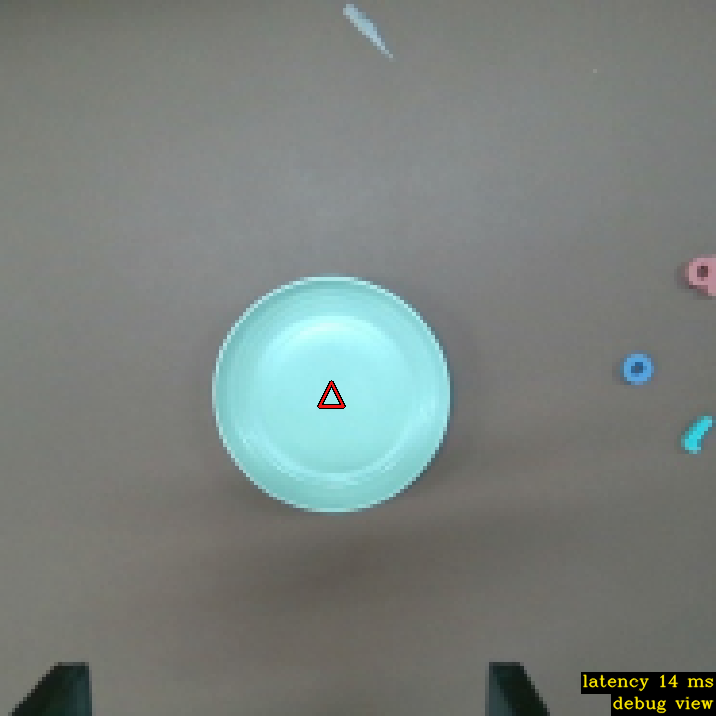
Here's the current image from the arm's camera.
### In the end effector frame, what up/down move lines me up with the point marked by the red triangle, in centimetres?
up 5.1 centimetres

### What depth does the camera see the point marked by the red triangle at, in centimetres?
about 58.0 centimetres

